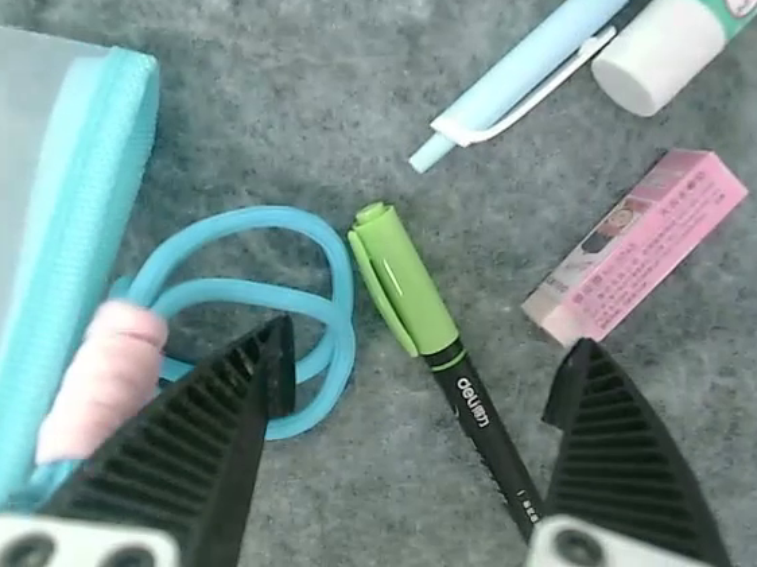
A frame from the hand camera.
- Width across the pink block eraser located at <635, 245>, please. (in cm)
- 2 centimeters or so.
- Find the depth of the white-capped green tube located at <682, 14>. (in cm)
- It's about 14 centimeters away.
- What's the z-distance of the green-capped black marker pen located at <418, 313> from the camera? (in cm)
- Approximately 15 centimeters.
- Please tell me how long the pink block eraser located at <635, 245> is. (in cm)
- 6 centimeters, roughly.
